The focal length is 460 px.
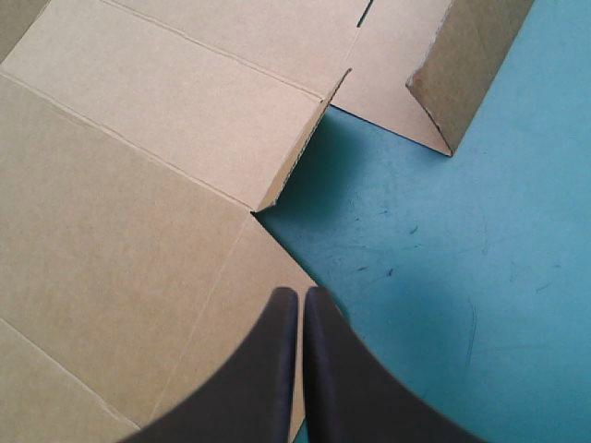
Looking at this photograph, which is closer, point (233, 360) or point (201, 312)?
point (233, 360)

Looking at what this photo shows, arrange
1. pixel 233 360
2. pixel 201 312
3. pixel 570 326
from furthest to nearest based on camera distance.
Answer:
pixel 201 312, pixel 570 326, pixel 233 360

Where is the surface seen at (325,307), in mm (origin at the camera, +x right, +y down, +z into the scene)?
(7, 25, 104)

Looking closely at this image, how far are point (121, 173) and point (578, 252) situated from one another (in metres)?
0.329

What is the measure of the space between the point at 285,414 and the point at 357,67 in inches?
11.91

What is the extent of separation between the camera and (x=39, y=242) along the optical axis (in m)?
0.374

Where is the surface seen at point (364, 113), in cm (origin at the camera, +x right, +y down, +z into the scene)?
(5.1, -6.2, 33.0)

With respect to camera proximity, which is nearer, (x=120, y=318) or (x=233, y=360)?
(x=233, y=360)

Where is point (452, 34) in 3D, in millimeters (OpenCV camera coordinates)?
(84, -88, 245)

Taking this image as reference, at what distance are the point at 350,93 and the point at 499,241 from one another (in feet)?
0.472

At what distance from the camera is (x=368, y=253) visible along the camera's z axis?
314mm

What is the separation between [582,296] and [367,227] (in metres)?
0.135

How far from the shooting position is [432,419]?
0.214 feet

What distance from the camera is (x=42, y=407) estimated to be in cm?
35.1

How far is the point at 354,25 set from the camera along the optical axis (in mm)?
343

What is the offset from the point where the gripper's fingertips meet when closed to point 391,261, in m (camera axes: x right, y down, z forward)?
(0.064, 0.010, 0.187)

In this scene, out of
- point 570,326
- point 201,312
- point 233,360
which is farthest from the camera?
point 201,312

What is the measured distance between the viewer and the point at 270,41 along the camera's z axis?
0.358 m

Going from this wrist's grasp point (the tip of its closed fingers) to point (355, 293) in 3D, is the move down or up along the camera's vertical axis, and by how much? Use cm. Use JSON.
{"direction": "down", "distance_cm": 3.2}

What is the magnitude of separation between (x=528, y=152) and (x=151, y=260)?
0.907ft

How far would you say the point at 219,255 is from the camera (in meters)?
0.338

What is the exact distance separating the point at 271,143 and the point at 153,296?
145 millimetres

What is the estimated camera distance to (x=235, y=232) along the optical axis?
0.338 m

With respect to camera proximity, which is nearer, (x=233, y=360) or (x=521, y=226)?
(x=233, y=360)

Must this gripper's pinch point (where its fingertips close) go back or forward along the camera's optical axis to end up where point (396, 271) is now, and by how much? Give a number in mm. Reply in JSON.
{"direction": "forward", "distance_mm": 185}

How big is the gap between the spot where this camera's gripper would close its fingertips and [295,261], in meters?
0.202

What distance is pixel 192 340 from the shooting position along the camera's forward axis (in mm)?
332
